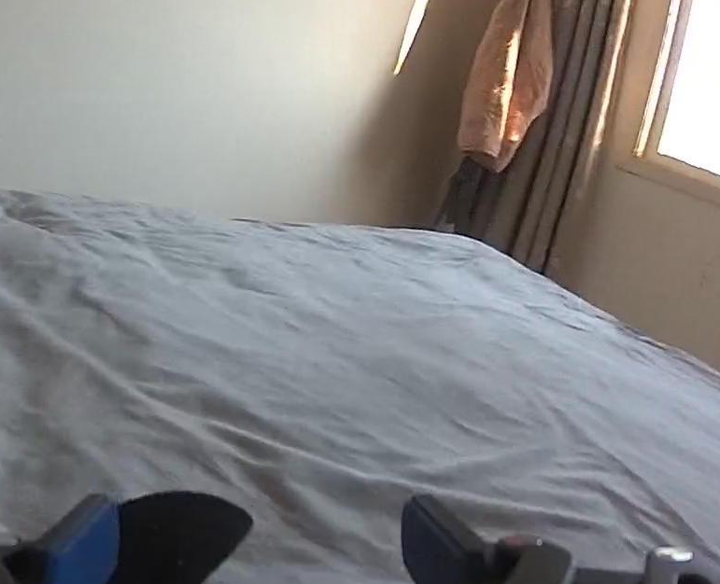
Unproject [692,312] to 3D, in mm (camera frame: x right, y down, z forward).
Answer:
(1168, 51, 2246)

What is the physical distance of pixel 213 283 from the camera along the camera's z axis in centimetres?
63.2

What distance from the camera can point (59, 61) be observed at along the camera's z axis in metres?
1.321

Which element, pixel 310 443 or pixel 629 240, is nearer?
pixel 310 443

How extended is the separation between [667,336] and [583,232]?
0.484m

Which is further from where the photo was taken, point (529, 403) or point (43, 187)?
point (43, 187)

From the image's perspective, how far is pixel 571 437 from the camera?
54.0 cm

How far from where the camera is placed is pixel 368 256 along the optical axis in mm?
1054

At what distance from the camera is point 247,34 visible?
171.1 cm

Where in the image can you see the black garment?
[187,539]

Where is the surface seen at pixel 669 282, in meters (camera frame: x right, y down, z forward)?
(1.097, -0.050, 2.300)

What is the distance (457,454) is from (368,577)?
171 millimetres

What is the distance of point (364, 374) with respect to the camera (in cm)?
51.7

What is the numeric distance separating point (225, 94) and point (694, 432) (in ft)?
4.608

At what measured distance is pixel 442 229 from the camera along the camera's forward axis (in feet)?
8.378

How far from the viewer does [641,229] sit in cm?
235.9

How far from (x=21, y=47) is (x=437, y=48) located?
61.64 inches

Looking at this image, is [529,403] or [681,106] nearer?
[529,403]
